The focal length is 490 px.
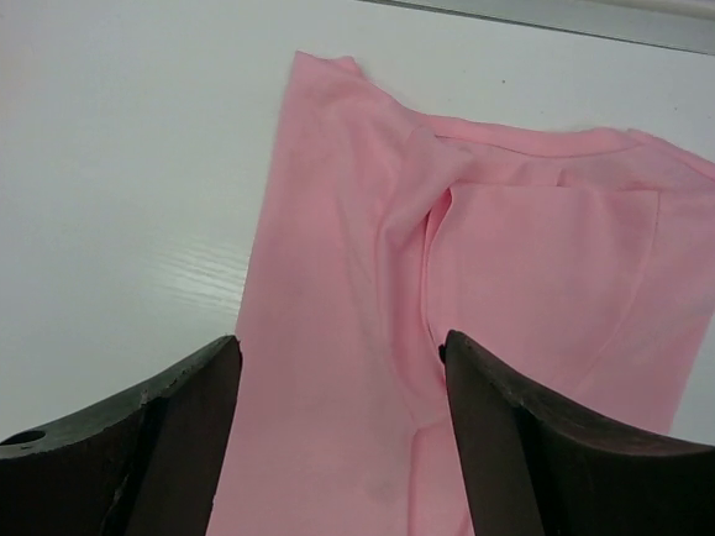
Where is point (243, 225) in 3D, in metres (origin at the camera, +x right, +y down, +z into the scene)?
(-0.068, -0.025, 0.294)

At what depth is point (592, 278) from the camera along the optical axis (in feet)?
0.86

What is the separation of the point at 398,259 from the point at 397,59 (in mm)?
119

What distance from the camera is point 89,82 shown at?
12.52 inches

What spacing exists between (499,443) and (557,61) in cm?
25.5

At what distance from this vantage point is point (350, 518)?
266mm

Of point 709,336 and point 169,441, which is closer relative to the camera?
point 169,441

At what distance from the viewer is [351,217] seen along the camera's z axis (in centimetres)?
28.4

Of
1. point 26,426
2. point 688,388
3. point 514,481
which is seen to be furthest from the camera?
point 26,426

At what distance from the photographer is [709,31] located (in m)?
0.27

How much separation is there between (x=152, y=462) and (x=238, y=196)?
227 millimetres

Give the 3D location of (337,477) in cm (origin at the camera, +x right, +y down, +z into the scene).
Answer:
(-1.1, 11.7, 26.9)

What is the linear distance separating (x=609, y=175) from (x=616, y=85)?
2.06 inches

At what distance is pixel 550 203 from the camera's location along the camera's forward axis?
26.9cm

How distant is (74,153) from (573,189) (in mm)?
306

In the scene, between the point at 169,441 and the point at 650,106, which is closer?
the point at 169,441

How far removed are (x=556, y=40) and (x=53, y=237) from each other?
329mm

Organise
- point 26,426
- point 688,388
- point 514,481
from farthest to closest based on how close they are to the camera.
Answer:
point 26,426, point 688,388, point 514,481

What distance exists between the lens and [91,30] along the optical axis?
321mm

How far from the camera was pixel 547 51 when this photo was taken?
0.916 ft

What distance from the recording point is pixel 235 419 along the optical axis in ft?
0.92

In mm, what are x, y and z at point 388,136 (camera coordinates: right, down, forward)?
(18, -76, 285)

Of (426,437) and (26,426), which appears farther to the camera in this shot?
(26,426)
